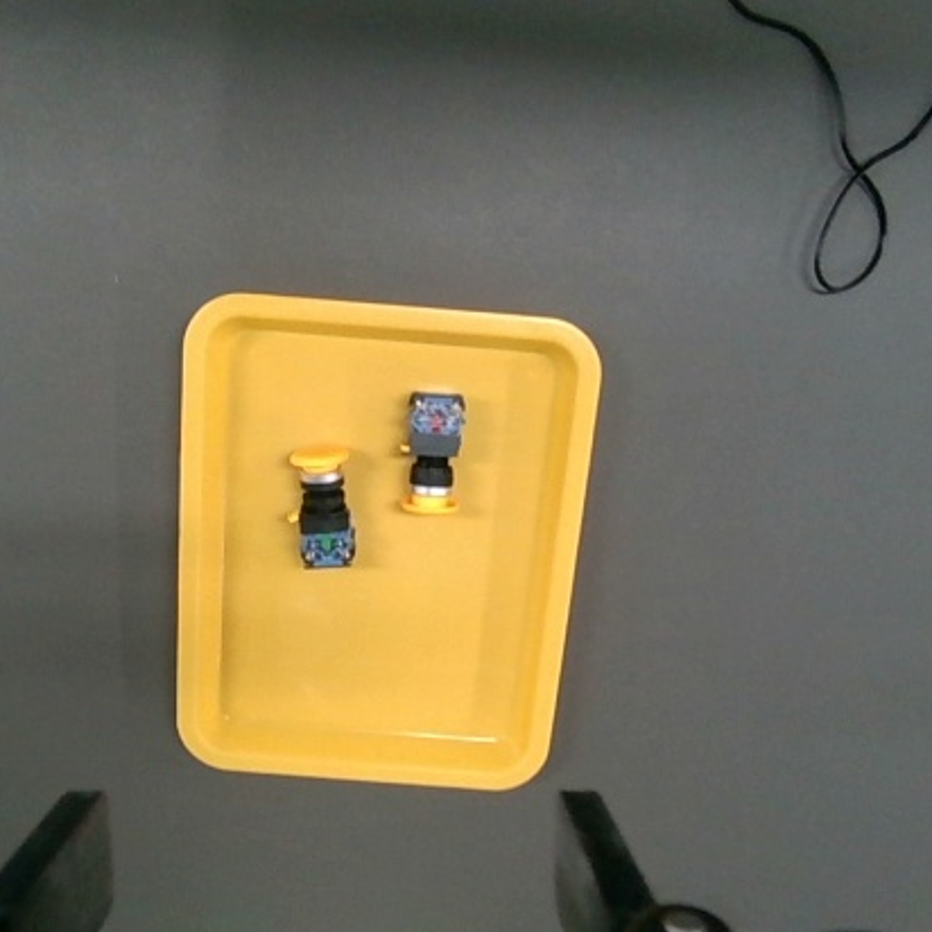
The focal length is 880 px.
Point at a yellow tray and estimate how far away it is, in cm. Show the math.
Position in the image: (220, 659)
Edge pixels: (359, 779), (397, 305)
Span in pixels = √((397 − 359)² + (779 − 305)²) = 476 px
Real span ≈ 33.4 cm
Depth = focal length × real span ÷ span in pixels = 880 × 33.4 ÷ 476 = 61.7 cm
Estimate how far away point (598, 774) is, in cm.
65.4
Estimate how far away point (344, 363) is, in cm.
58.0
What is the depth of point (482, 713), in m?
0.644
